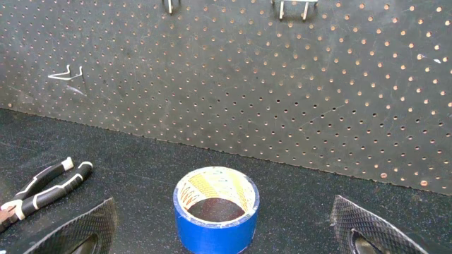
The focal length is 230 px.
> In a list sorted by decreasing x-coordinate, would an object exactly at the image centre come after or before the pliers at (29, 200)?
before
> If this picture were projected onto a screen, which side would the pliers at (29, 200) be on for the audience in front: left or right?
left
